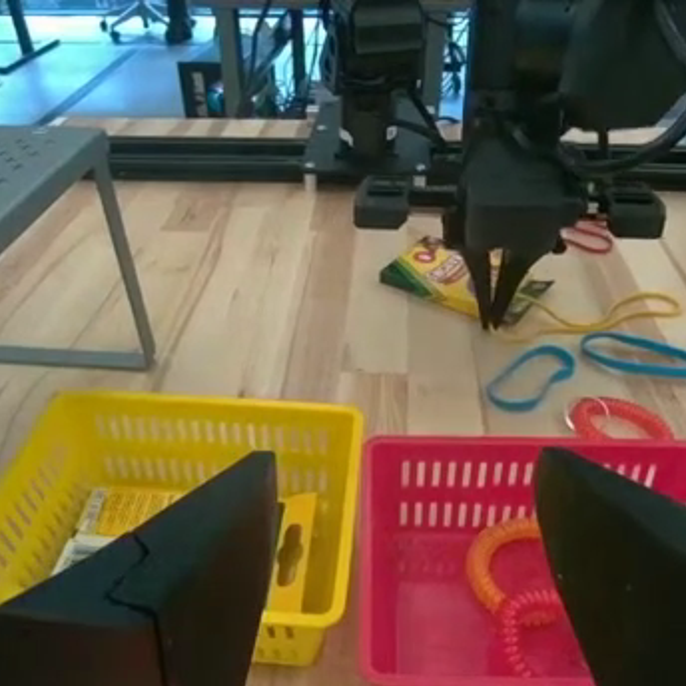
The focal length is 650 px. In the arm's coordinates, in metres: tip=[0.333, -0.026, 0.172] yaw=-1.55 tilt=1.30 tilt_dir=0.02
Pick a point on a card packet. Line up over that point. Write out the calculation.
Card packet: pixel (435, 270)
Where the gripper would land: below the picture
Error right in the picture ~ 0.050 m
Error up in the picture ~ 0.368 m
Picture right, in the arm's axes = (cos(yaw), sin(yaw)) = (cos(-1.55), sin(-1.55)) = (0.021, -1.000)
Picture up, in the arm's axes = (-sin(yaw), cos(yaw)) = (1.000, 0.021)
Move = error right * picture right + error up * picture up = 0.050 * (0.021, -1.000) + 0.368 * (1.000, 0.021) = (0.369, -0.042) m
New position = tip + move = (0.333, -0.026) + (0.369, -0.042) = (0.702, -0.068) m
Length of the move = sqrt(0.369**2 + (-0.042)**2) = 0.371 m
Lined up to begin with (within 0.02 m)? 0.371 >= 0.02, so no
